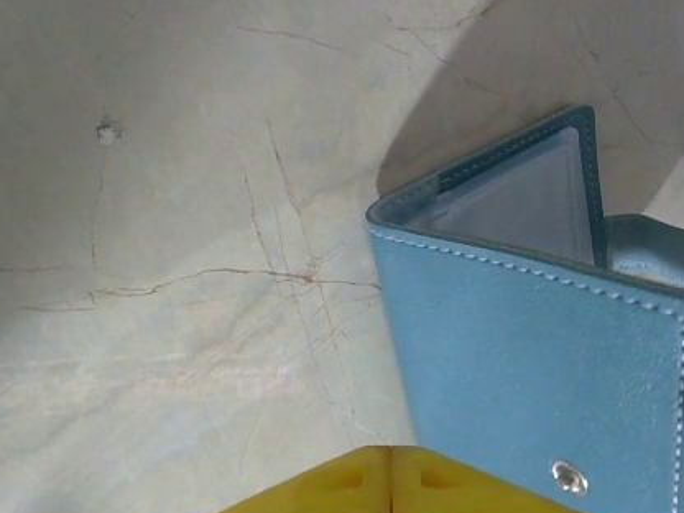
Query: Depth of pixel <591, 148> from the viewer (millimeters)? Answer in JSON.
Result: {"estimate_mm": 187}
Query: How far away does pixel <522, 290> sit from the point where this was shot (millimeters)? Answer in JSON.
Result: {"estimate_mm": 119}
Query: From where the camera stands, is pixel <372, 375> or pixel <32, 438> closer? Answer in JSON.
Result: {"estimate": "pixel <32, 438>"}
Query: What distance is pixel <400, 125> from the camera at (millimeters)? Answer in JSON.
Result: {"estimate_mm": 151}
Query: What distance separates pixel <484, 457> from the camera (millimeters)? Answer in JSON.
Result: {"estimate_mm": 154}
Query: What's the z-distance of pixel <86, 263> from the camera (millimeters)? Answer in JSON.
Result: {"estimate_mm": 121}
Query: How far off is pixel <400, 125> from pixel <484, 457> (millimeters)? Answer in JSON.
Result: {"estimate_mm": 82}
